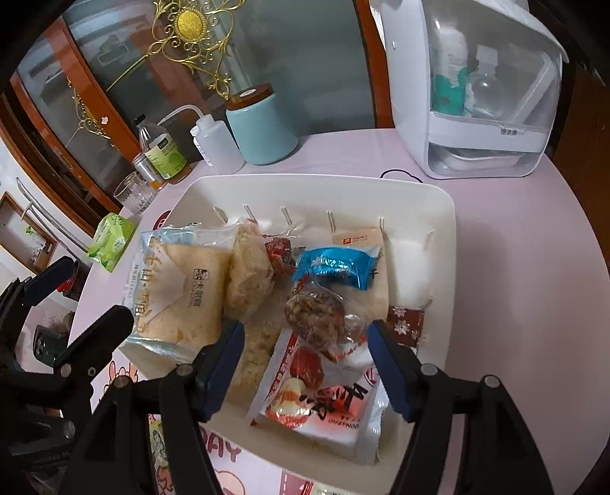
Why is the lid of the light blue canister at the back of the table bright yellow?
It isn't yellow; the lid is brown.
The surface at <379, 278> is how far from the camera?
Its depth is about 20.7 cm.
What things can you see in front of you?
A bin of packaged snacks, bottles, a lidded canister, a green packet, a clear-fronted storage box and a table.
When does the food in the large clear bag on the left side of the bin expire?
I can't tell from the photo.
